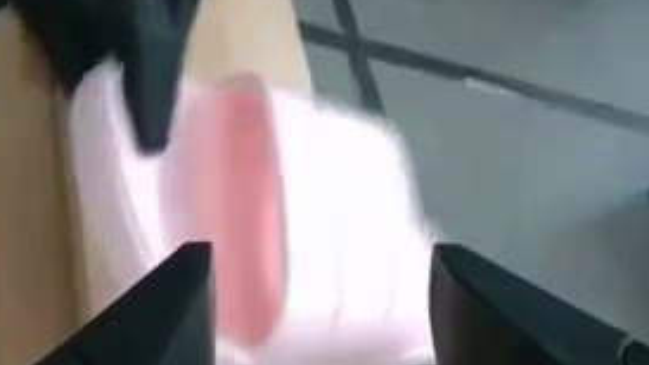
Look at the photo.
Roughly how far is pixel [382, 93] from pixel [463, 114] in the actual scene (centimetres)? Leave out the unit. 34
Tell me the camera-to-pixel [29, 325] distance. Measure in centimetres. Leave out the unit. 41
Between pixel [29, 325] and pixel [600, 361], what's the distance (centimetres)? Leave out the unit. 38
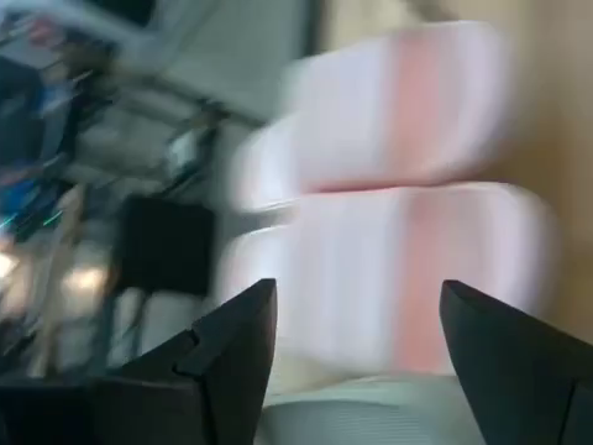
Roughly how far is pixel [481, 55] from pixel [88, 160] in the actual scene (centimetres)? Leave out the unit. 318
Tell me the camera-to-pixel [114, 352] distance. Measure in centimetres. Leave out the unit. 275
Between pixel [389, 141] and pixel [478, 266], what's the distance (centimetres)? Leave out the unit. 8
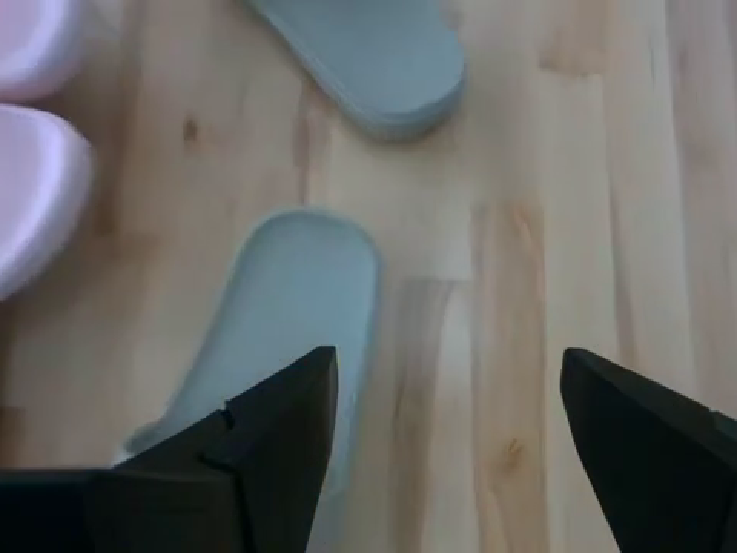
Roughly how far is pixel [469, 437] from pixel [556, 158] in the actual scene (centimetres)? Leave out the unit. 18
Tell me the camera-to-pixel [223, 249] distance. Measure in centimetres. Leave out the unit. 30
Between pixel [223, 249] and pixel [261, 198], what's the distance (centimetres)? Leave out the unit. 4
